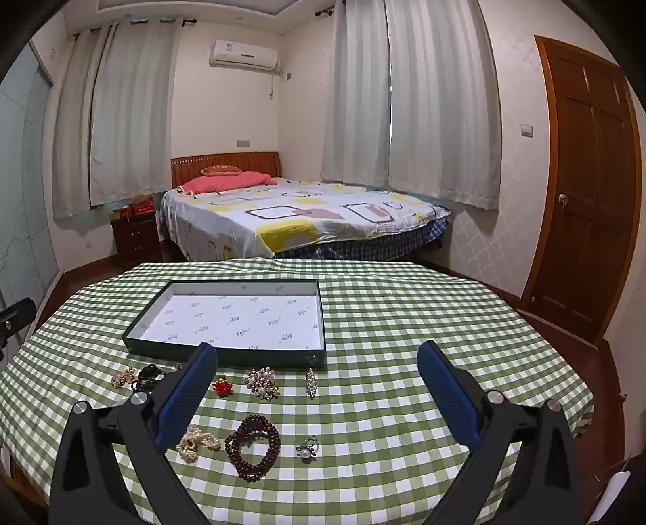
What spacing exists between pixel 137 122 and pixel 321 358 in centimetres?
270.2

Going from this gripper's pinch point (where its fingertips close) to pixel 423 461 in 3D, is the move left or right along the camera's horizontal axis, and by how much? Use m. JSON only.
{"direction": "right", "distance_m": 0.114}

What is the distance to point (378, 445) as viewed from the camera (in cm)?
21.7

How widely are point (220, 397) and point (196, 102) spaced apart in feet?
9.66

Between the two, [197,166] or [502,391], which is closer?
[502,391]

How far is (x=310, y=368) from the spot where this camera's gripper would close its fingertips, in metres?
0.21

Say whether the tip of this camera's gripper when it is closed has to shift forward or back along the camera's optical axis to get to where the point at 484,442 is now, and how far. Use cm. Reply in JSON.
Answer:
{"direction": "back", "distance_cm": 8.5}

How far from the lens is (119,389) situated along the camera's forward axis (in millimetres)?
247

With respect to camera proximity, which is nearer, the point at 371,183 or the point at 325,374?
the point at 325,374

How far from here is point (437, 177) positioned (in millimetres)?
1464

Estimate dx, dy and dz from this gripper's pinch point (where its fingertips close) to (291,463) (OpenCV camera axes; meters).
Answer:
(-0.025, 0.154, 0.071)

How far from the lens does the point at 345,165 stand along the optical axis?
2.04 meters

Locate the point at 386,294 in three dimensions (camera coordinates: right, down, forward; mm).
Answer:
(158, 38, 527)

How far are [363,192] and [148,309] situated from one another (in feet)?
5.81

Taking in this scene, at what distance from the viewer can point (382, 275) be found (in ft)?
2.17

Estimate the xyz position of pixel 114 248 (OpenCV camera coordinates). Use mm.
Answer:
(-2097, -300, 1943)

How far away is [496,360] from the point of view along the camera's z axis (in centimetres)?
31.5

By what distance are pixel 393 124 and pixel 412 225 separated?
976mm

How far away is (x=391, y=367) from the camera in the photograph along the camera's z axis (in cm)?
32.9

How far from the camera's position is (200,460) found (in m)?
0.19

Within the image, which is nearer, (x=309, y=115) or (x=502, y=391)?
(x=502, y=391)

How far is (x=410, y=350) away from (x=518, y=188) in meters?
1.55

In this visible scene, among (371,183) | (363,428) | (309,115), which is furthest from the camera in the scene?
(309,115)

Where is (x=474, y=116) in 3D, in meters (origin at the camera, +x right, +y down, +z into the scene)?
(1.038, -1.045, 1.098)

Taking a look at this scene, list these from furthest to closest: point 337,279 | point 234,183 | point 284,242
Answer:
point 234,183 > point 284,242 > point 337,279

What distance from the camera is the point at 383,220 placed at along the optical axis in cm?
118.3

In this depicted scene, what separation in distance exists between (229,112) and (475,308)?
9.952ft
